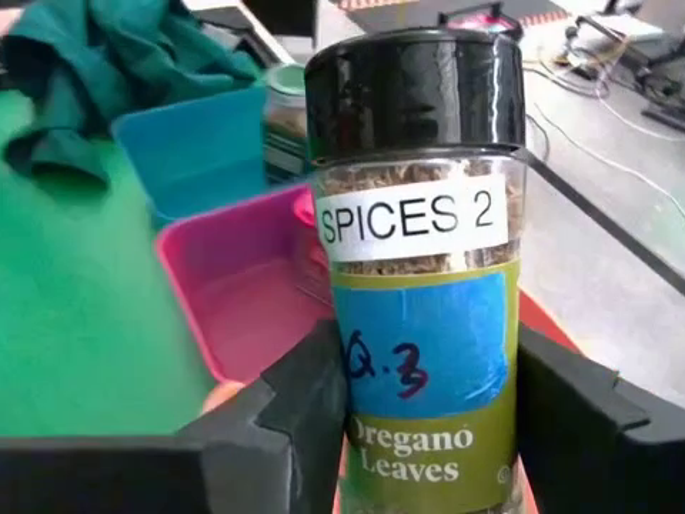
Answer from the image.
Q: What's the distance between pixel column 443, row 367 and the black lid near column 417, row 86?
A: 5 centimeters B: 3 centimeters
A: A
Q: From this vantage point, how far off is pixel column 581, row 363?
A: 16 centimeters B: 8 centimeters
A: B
Q: Are the camera and the black lid near column 417, row 86 separated by more than 14 centimeters?
A: No B: Yes
A: A
